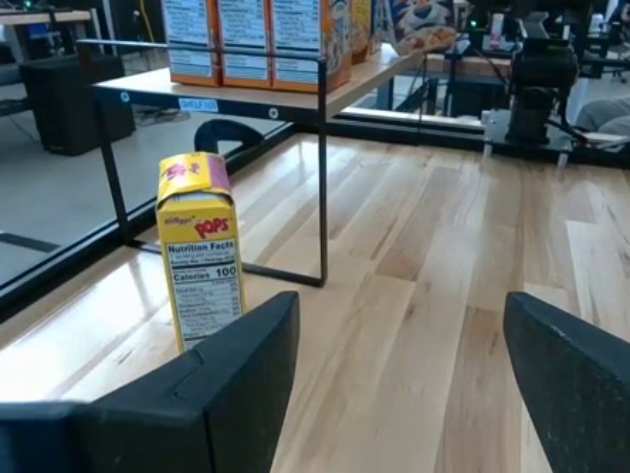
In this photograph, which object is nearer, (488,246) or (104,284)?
(104,284)

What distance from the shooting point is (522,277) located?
387mm

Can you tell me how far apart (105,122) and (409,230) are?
295mm

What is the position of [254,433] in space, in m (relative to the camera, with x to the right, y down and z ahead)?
(-0.010, 0.033, 0.078)

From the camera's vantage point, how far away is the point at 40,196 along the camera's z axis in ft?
8.996

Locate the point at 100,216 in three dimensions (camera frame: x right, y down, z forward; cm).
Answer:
(-109.3, -10.2, 248.3)

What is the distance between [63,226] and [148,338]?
2.338 meters

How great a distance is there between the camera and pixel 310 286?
0.390m

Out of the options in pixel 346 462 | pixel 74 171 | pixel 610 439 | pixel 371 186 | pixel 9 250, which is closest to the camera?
pixel 610 439

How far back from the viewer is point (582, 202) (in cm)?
51.9

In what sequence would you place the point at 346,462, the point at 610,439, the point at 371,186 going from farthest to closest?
the point at 371,186
the point at 346,462
the point at 610,439

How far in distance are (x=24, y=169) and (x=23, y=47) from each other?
1014 mm

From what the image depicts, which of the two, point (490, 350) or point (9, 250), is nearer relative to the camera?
point (490, 350)

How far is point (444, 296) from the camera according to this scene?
37.0cm

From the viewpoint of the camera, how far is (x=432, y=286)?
0.382 meters

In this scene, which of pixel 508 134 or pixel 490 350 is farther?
pixel 508 134

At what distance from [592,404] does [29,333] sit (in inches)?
14.95

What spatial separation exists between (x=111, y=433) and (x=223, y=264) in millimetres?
225

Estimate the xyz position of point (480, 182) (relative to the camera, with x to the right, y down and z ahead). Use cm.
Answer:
(21.6, -7.0, 58.0)

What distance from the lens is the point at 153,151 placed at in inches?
133.37

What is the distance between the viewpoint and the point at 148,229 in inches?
19.23

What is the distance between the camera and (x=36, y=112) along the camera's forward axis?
3.282 metres

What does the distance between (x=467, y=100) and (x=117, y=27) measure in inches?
122.55
